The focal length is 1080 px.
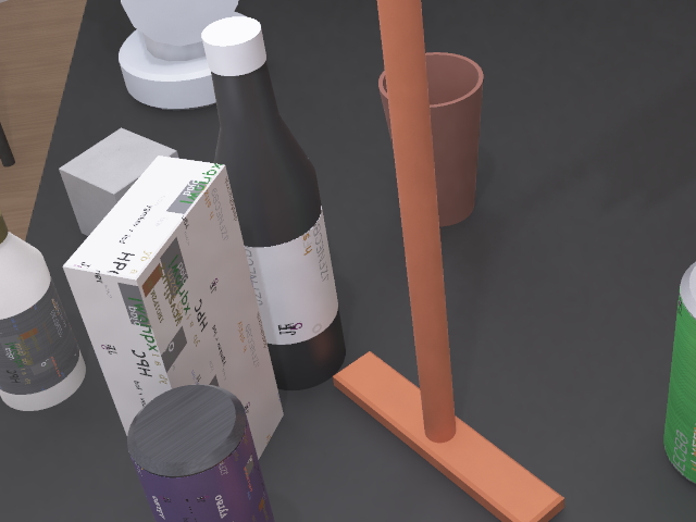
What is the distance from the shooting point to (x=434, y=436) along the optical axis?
606 mm

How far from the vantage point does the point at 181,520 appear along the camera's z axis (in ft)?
1.58

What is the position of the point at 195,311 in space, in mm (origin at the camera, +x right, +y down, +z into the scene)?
(-74, 25, 531)

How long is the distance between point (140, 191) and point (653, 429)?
0.32 metres

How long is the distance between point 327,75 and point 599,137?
0.25m

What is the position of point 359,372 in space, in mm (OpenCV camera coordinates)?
(7, 68, 658)

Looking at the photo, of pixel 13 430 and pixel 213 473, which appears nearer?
pixel 213 473

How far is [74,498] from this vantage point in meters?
0.63

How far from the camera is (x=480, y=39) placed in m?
0.97

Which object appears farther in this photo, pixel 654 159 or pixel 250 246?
pixel 654 159

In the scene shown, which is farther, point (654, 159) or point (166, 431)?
point (654, 159)

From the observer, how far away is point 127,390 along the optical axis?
536 millimetres

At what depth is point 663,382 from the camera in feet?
2.09

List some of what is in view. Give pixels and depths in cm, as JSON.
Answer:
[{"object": "bottle", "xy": [275, 210], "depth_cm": 58.1}, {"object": "box", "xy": [175, 295], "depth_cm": 51.1}]

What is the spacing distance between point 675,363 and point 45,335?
365 millimetres

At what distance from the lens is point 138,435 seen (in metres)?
0.47

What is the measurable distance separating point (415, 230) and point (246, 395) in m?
0.15

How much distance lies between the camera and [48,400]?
26.80 inches
